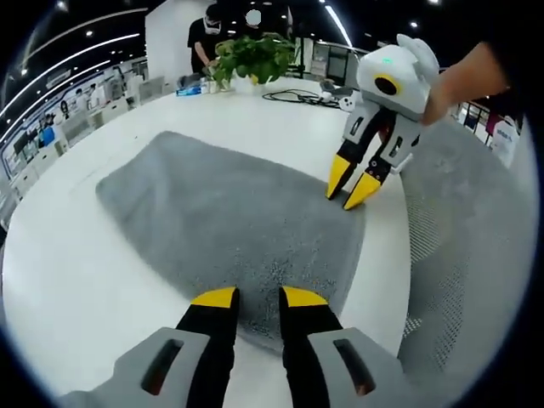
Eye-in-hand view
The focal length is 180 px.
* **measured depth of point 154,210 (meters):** 0.18
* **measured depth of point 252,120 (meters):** 0.40
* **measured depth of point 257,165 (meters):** 0.23
